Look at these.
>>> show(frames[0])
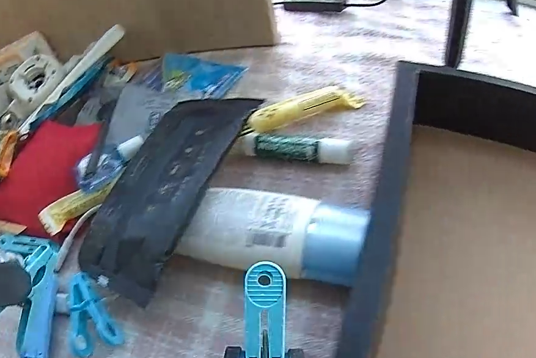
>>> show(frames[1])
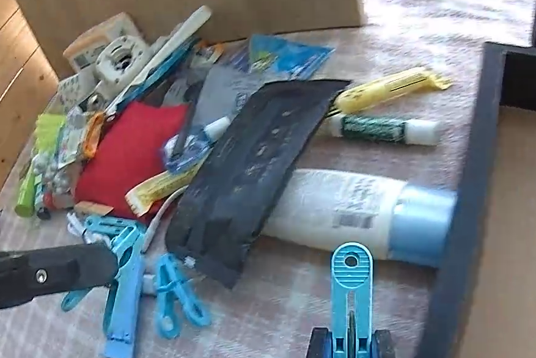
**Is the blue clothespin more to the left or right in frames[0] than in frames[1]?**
left

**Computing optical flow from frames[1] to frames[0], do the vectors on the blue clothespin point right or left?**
left

